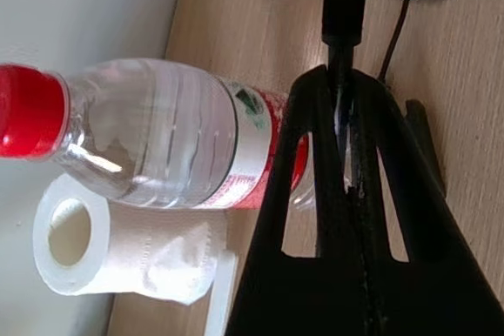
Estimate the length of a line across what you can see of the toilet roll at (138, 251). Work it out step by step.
True size ≈ 12.3 cm
Opposite edges: (33, 227), (214, 270)
Apparent size = √((214 − 33)² + (270 − 227)²) = 186 px
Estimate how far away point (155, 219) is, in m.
0.358
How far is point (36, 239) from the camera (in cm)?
36.5
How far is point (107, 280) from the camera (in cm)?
34.0
